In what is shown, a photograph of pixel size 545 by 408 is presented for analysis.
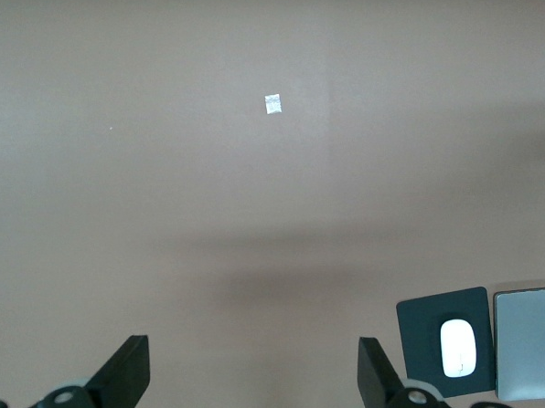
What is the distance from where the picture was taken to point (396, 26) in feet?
1.86

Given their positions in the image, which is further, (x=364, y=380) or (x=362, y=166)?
(x=362, y=166)

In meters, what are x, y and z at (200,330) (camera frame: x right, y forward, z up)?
(-0.133, 0.654, -0.236)

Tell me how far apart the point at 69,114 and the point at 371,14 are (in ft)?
1.73

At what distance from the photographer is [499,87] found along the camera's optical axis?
1.876 feet

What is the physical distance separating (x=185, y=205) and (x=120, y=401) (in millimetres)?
514

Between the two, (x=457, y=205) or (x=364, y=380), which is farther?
(x=457, y=205)

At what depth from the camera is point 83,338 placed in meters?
0.67

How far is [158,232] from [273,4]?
428mm

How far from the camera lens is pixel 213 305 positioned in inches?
25.43

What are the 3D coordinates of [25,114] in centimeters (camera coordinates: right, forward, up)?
(-42.5, 61.3, 15.4)

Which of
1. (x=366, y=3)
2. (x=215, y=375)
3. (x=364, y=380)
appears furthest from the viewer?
(x=215, y=375)

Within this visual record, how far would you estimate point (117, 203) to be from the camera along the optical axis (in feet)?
2.06

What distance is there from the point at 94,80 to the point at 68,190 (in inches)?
7.71

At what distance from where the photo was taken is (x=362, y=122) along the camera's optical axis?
23.24 inches

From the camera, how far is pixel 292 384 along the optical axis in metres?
0.66

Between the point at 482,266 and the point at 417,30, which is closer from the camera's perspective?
the point at 417,30

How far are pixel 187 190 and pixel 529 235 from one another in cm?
60.0

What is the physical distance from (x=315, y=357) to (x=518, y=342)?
0.37 metres

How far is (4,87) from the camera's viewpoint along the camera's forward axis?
607 mm

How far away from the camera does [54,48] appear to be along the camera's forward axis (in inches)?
23.42

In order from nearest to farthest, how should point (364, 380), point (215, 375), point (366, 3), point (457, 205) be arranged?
point (364, 380) → point (366, 3) → point (457, 205) → point (215, 375)

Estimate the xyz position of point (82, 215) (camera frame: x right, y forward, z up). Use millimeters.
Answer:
(-339, 633, -21)
